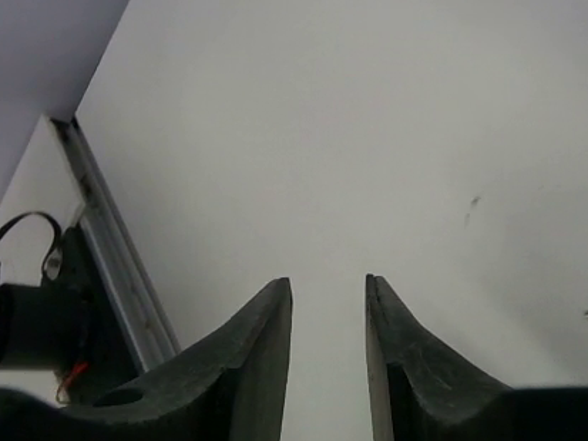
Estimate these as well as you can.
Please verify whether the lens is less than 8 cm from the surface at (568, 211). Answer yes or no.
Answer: no
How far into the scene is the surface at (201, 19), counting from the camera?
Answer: approximately 42.8 cm
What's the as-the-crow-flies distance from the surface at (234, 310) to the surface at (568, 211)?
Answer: approximately 19.6 cm
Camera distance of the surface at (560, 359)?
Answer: approximately 18.7 cm
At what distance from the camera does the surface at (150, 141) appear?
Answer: approximately 44.8 cm
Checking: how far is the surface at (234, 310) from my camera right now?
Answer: approximately 32.8 cm
